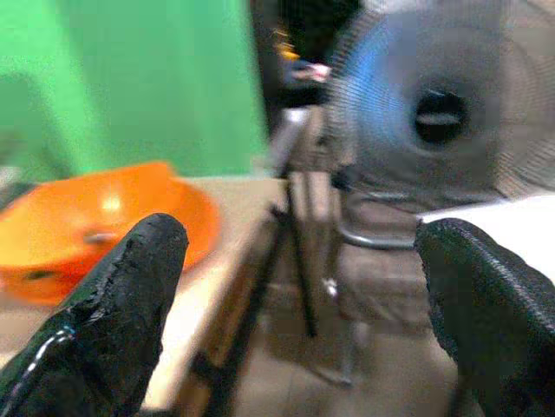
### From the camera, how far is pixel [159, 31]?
That's 44 cm.

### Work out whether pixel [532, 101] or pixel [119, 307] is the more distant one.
Pixel [532, 101] is the farther one.

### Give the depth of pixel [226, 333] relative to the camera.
Roughly 35 cm from the viewpoint.

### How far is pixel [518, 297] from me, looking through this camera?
6 cm.

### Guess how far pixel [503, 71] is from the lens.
I'd say 59 cm.

